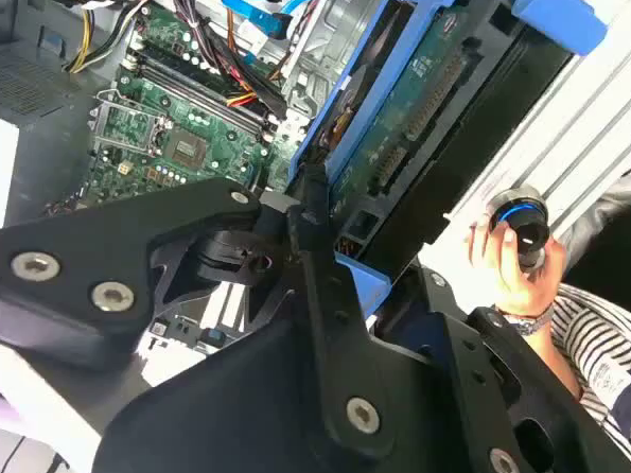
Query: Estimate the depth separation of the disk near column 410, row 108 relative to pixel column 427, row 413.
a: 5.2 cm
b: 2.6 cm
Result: b
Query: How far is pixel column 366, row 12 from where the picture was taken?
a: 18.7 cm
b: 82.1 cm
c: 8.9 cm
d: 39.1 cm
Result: d
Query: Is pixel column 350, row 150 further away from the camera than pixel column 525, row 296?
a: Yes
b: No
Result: b
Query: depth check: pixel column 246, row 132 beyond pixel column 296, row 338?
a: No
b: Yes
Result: b
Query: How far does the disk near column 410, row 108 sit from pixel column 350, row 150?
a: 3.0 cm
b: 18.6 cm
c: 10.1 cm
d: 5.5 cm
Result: a
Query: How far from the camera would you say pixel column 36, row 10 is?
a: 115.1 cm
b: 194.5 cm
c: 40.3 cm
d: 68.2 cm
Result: c
